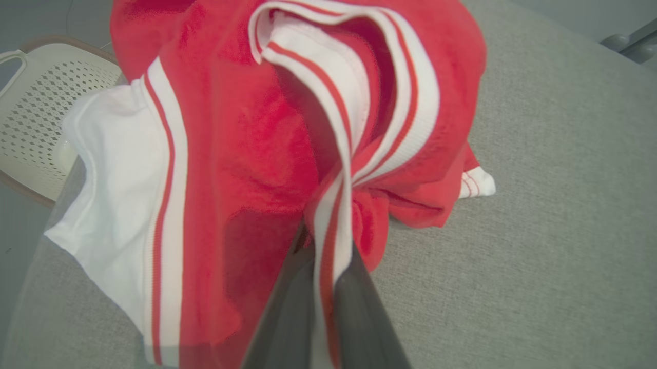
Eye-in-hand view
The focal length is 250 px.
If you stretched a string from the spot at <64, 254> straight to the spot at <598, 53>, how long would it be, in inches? 18.5 inches.
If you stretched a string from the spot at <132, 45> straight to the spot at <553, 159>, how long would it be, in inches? 11.4 inches.
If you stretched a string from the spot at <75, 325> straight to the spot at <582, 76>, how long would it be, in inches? 16.4 inches.
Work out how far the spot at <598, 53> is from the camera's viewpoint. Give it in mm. 242 millimeters.
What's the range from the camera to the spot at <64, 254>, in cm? 12.7 centimeters.
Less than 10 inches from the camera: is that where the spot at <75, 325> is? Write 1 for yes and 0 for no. 1
